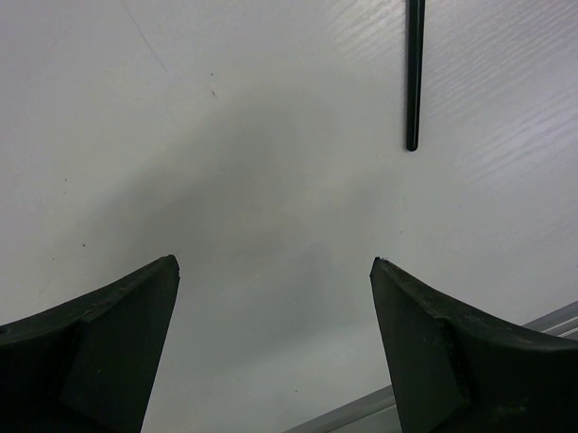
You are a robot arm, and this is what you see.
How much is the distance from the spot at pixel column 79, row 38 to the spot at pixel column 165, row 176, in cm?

Approx. 7.7 cm.

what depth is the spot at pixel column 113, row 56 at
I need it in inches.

Approx. 7.1 in.

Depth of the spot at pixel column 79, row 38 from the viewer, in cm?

Approx. 17.9 cm.

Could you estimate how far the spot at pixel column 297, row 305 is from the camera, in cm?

Approx. 22.4 cm.

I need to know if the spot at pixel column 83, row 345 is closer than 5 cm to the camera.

No.

